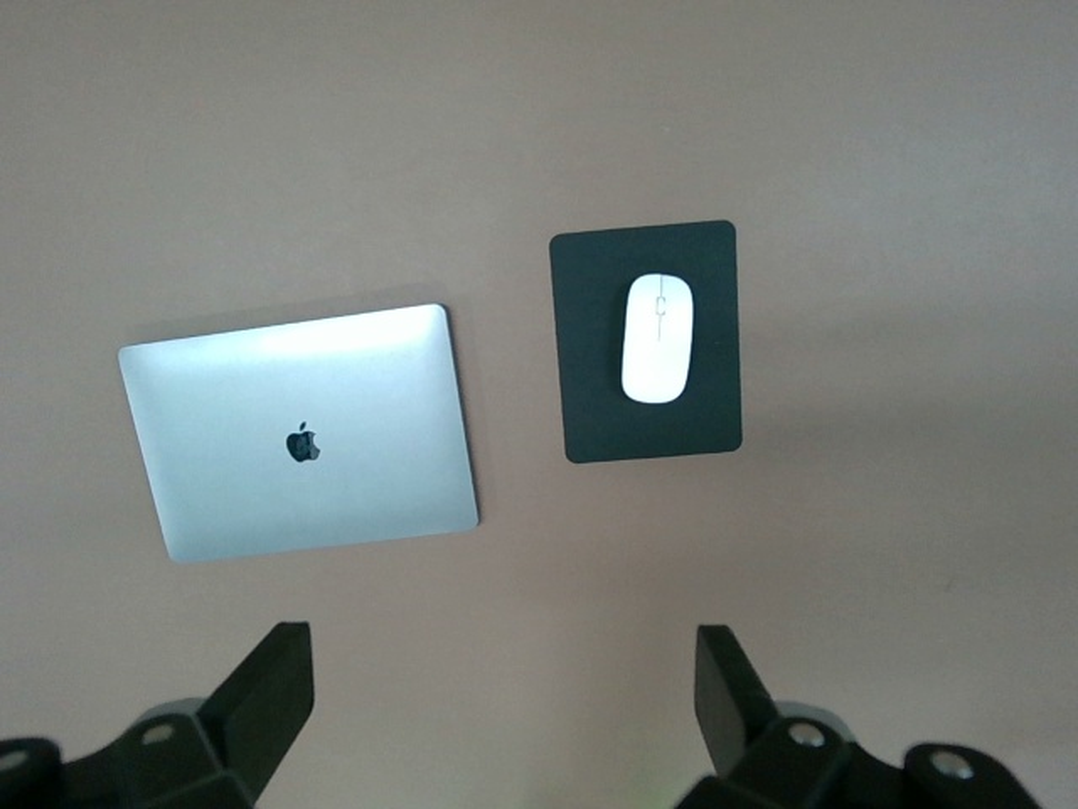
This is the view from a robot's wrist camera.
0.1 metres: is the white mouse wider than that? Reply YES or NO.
NO.

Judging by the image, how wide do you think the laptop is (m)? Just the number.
0.211

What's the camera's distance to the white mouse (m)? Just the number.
0.567

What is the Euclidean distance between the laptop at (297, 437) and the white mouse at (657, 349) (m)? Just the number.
0.339

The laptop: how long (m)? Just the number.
0.308

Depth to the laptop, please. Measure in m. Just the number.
0.606

